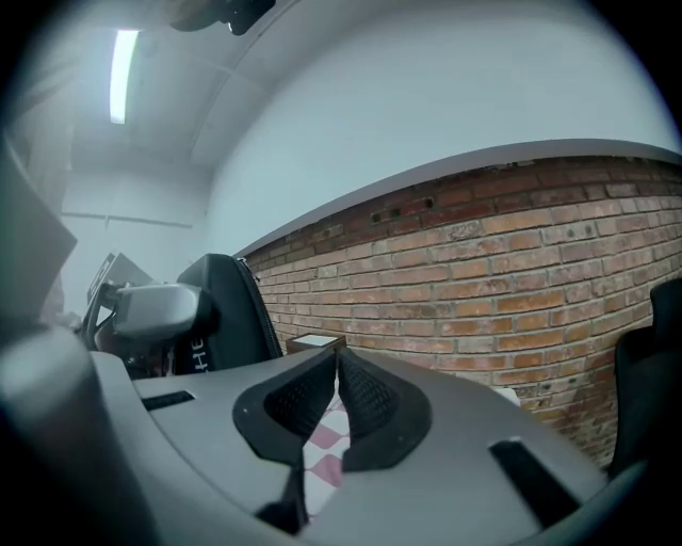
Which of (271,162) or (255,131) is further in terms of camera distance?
(255,131)

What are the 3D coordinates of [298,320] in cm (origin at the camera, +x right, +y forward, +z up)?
(-23.5, 83.7, -26.1)

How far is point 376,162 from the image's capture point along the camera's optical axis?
1.418 ft

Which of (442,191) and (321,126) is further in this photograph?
(321,126)

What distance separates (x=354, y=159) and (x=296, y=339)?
684mm

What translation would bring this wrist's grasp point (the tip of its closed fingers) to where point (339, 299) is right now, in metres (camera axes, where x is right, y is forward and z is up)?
(-0.006, 0.574, -0.062)

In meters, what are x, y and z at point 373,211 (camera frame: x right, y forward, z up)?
(0.119, 0.590, 0.232)

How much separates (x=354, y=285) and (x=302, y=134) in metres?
0.765

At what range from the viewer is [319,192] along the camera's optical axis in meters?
0.565

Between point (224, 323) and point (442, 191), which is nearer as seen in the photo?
point (224, 323)

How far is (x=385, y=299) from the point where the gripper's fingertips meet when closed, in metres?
0.485

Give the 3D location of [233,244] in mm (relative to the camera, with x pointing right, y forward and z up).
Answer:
(-816, 1073, 207)

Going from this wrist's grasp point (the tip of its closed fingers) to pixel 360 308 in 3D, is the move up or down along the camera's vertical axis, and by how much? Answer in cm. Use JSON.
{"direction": "down", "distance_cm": 9.0}

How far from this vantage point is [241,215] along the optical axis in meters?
0.997

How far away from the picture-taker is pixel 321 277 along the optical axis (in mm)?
744

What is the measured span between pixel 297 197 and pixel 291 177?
0.451 ft

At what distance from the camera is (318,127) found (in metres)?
0.577

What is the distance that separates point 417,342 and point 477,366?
21.3 cm

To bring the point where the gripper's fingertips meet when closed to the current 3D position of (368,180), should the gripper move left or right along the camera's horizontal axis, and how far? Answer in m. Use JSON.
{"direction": "right", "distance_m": 0.086}

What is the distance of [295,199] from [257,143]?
2.822ft

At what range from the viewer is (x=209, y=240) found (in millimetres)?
1611

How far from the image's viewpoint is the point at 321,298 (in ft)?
2.433

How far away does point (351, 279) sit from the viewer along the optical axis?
64.8 cm

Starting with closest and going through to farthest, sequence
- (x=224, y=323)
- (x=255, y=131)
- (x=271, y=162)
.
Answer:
(x=224, y=323)
(x=271, y=162)
(x=255, y=131)

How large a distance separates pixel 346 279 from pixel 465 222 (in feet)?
1.545

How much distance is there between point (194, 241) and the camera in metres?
1.752

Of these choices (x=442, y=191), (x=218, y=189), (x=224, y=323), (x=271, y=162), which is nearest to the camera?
(x=224, y=323)
